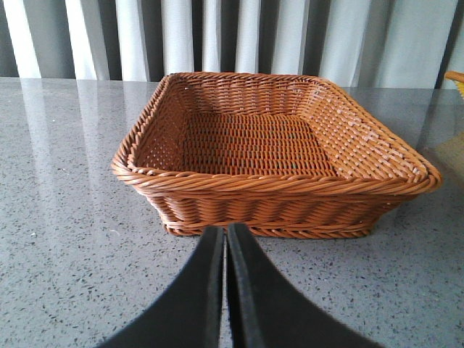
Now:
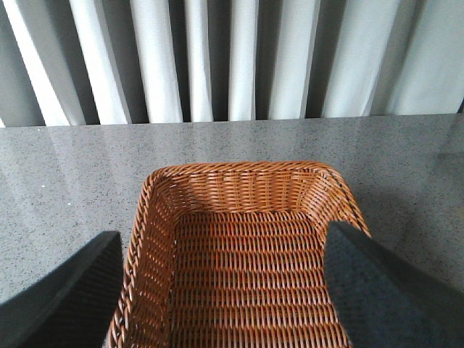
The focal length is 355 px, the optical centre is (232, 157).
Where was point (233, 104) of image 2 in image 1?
[238, 70]
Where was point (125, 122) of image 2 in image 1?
[144, 80]
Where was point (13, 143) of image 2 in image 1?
[47, 84]
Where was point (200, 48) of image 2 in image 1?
[214, 13]
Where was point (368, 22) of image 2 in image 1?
out of view
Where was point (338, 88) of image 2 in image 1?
[329, 60]
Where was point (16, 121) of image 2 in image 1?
[51, 73]
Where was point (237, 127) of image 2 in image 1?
hidden
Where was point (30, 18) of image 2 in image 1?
out of view
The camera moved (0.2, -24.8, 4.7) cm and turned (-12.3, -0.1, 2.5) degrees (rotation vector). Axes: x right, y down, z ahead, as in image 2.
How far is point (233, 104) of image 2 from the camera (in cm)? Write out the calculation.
Same point in image 1: (238, 70)
Lens distortion: small
With the camera's turn undone = (238, 70) rotated by (12.3, 0.1, -2.5) degrees = (233, -17)
Shift in y = -17 − 104 = -121 px
Pixels from centre = -17 − 157 = -174 px
Depth = (focal length × move down − pixels from centre × move ahead) / shift = (355 × (-24.8) − (-174) × 4.7) / (-121) = (-8804 − (-817.8)) / (-121) = -7986.2 / (-121) = 66.0 cm
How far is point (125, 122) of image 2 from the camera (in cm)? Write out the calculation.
Same point in image 1: (144, 80)
Lens distortion: small
With the camera's turn undone = (144, 80) rotated by (12.3, 0.1, -2.5) degrees = (133, -1)
Shift in y = -1 − 122 = -123 px
Pixels from centre = -1 − 157 = -158 px
Depth = (focal length × move down − pixels from centre × move ahead) / shift = (355 × (-24.8) − (-158) × 4.7) / (-123) = (-8804 − (-742.6)) / (-123) = -8061.4 / (-123) = 65.5 cm
